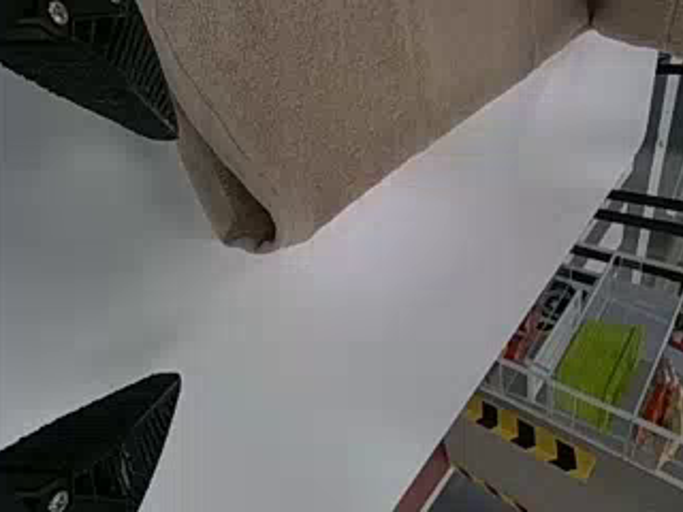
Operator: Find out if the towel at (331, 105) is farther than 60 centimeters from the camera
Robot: No
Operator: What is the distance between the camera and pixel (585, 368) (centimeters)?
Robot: 159.2 centimeters
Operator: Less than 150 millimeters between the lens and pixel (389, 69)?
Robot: No
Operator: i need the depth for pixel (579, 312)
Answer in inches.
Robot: 87.1 inches
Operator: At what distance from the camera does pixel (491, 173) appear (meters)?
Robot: 0.506 meters
